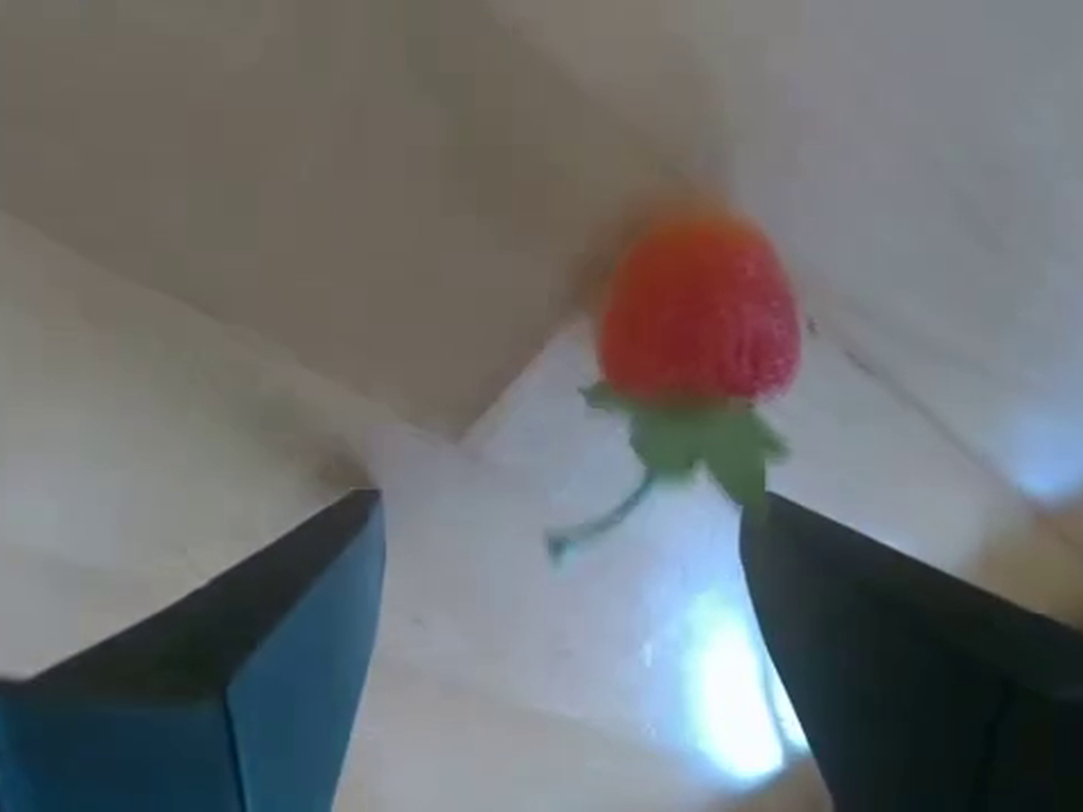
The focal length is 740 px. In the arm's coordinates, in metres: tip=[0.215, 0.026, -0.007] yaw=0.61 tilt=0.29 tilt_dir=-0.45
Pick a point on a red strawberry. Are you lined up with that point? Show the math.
Red strawberry: pixel (698, 316)
Going straight down, the gripper lands at: (569, 481)
Gap right in the picture ≈ 0.013 m
Gap up in the picture ≈ 0.034 m
Picture right, in the arm's axes = (cos(yaw), sin(yaw)) = (cos(0.61), sin(0.61)) = (0.820, 0.573)
Picture up, in the arm's axes = (-sin(yaw), cos(yaw)) = (-0.573, 0.820)
Move = gap right * picture right + gap up * picture up = 0.013 * (0.820, 0.573) + 0.034 * (-0.573, 0.820) = (-0.009, 0.035) m
Target = tip + move = (0.215, 0.026) + (-0.009, 0.035) = (0.206, 0.061) m
Distance to move = sqrt((-0.009)^2 + 0.035^2) = 0.036 m
Lined up (within 0.02 m)? 0.036 >= 0.02, so no
